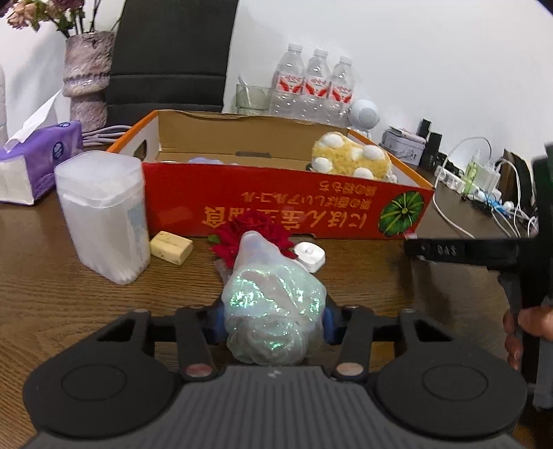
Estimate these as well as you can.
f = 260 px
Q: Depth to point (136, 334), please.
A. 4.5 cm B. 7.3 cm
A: B
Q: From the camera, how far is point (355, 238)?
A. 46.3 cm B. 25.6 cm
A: B
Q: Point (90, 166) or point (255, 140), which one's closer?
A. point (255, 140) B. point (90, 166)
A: B
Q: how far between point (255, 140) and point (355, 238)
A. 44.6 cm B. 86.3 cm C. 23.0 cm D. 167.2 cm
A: C
